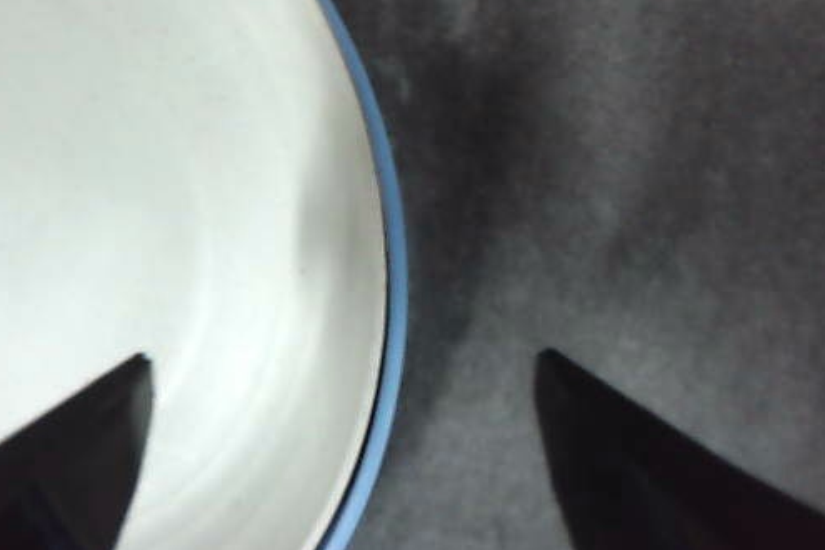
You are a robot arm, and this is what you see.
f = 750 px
Q1. how much sideways and how much vertical for the gripper to target the white plate seen at (85, 152)
Answer in mm. Don't use digits.
A1. sixty-one millimetres to the left, seventeen millimetres up

Q2. Would the gripper still be short of the white plate seen at (85, 152) after advancing 90 millimetres in the direction it points?
A2. no

